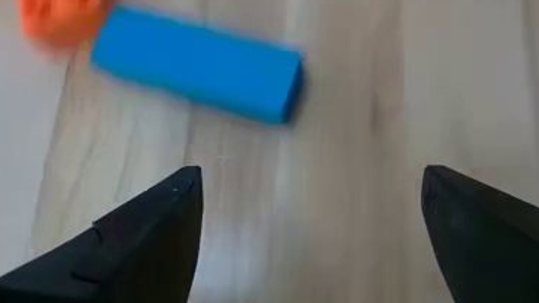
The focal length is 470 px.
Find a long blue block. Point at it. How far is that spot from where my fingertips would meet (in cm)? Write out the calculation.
Where the fingertips would meet: pixel (311, 189), depth ≈ 11.0 cm
Long blue block: pixel (236, 73), depth ≈ 16.2 cm
Forward = object depth - fingertip depth = 16.2 - 11.0 = 5.2 cm
Right of the fingertips ≈ -2.1 cm
Down from the fingertips ≈ -3.1 cm
Total distance = √(forward² + right² + down²) = √(5.2² + (-2.1)² + (-3.1)²) = 6.4 cm
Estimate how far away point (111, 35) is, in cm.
17.4
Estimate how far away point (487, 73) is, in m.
0.17
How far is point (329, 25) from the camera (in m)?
0.18
